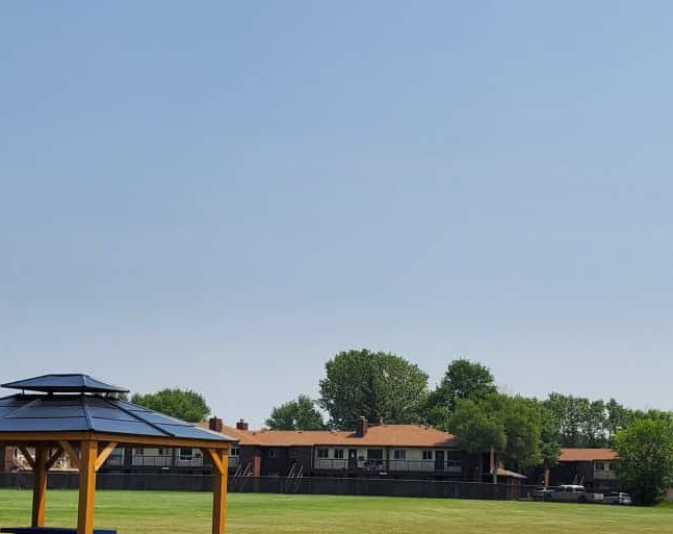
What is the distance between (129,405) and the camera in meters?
19.5

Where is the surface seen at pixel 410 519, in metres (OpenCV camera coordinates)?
(3.13, 10.79, 48.63)

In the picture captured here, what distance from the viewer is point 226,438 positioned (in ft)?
65.4

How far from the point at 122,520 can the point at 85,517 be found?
2423 cm

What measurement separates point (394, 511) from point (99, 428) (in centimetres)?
4264

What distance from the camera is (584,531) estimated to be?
1699 inches

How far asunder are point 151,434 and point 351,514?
115 feet

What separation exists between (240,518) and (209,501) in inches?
768

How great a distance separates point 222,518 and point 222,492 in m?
0.68

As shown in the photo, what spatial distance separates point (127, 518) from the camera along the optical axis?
41.9 metres

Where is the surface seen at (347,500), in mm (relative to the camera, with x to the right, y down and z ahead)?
(747, 15491, 75553)

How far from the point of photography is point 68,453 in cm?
1772

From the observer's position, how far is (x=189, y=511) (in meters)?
48.8

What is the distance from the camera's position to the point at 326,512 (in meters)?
53.2

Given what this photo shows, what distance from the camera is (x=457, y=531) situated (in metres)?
40.1

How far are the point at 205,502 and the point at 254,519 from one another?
18.8 m

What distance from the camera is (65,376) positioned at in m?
19.1

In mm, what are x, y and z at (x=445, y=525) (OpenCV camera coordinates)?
(4268, 10150, 44910)
